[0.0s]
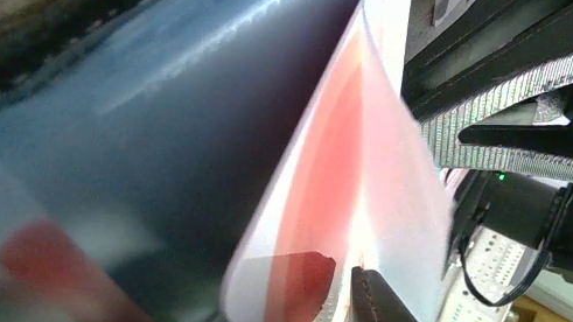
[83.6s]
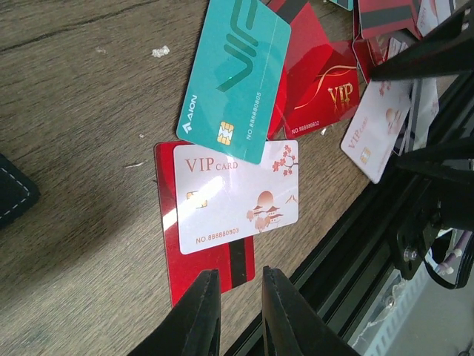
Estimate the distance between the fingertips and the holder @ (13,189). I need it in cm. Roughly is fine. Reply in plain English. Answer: Distance from the fingertips to the holder @ (13,189): 8cm.
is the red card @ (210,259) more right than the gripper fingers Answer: Nope
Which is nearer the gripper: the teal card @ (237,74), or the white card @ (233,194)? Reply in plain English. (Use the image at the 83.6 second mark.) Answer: Between the white card @ (233,194) and the teal card @ (237,74), the end-of-arm tool is nearest to the white card.
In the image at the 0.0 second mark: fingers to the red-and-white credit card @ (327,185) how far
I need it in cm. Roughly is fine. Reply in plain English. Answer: From the fingertips, the distance to the red-and-white credit card @ (327,185) comes to 3cm.
